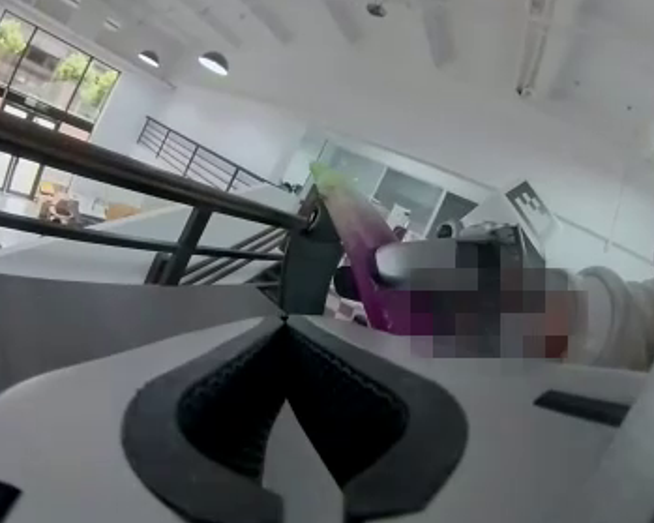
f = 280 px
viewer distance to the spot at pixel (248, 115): 492.9 centimeters.
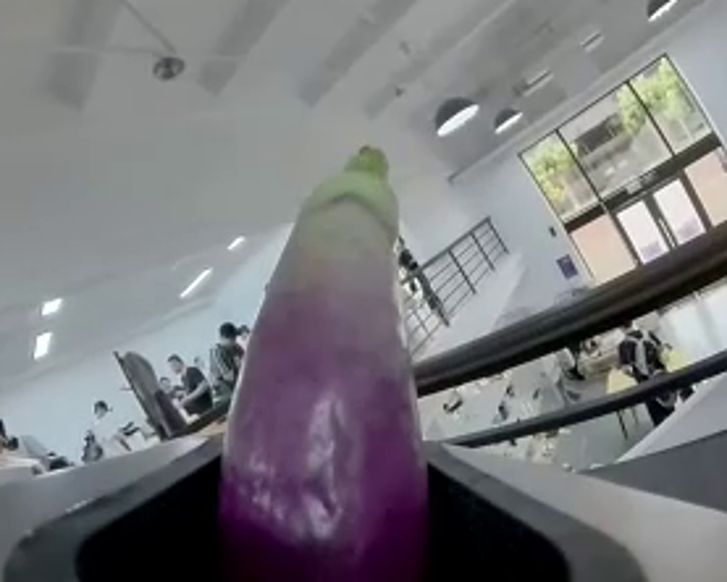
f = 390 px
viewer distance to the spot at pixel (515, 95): 640.3 centimeters.
